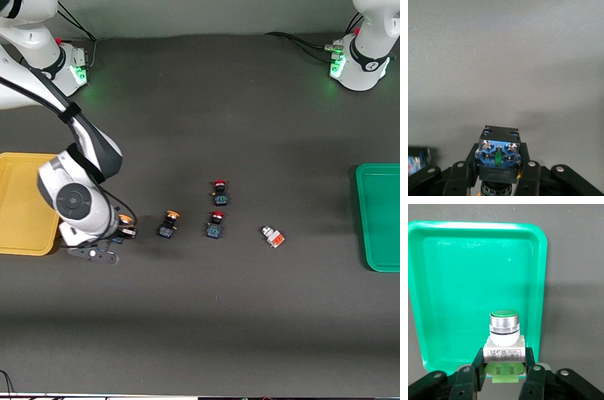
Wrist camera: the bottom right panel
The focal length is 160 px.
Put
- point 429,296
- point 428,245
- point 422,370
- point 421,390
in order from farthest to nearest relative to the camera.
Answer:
point 422,370 → point 429,296 → point 428,245 → point 421,390

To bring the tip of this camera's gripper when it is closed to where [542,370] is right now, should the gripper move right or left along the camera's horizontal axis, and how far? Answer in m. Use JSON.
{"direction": "right", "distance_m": 0.026}

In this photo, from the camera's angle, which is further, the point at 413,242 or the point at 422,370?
the point at 422,370

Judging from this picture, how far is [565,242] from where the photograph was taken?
301 millimetres

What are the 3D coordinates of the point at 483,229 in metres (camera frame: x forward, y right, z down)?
(0.284, -0.039, -0.129)

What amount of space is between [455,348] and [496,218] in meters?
0.30

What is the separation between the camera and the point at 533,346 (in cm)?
34.1

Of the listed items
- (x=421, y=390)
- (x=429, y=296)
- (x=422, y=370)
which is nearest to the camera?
(x=421, y=390)

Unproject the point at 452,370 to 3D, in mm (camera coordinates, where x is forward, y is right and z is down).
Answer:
(378, -125, 162)

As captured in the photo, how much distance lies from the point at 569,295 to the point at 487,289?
17.4 cm

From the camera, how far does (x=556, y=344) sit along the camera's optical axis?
0.37 metres

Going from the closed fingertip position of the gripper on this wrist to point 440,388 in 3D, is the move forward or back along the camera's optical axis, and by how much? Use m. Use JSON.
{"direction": "back", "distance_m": 0.058}

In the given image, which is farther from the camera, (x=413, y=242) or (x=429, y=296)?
(x=429, y=296)

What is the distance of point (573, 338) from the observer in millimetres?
361

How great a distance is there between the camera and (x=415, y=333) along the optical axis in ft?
1.25

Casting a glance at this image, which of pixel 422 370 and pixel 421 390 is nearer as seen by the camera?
pixel 421 390

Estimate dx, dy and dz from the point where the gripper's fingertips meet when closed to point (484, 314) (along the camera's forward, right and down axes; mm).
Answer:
(191, -48, -37)

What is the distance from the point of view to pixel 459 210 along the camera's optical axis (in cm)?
29.8

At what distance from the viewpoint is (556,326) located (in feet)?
1.16

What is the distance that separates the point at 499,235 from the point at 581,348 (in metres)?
0.31

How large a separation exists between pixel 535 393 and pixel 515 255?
0.886 feet

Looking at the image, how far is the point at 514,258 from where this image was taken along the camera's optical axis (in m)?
0.32

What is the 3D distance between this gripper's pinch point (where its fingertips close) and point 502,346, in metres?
0.03

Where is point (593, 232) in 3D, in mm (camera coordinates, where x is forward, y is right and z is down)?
(292, 168, -133)

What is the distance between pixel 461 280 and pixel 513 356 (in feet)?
0.78

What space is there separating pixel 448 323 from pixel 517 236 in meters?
0.24

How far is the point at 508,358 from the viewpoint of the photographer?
141 millimetres
